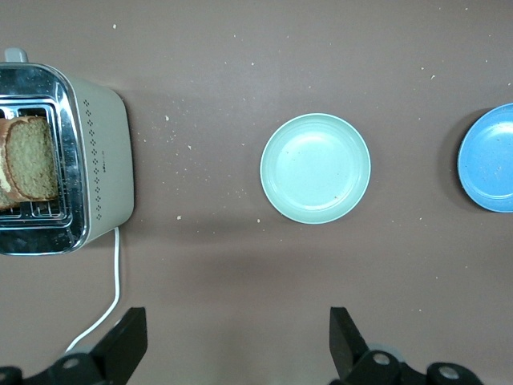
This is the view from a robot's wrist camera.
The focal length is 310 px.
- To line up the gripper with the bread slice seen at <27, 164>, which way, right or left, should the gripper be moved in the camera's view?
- left
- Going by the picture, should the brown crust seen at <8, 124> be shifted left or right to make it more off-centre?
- left
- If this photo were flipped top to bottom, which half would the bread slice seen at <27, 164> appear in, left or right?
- left
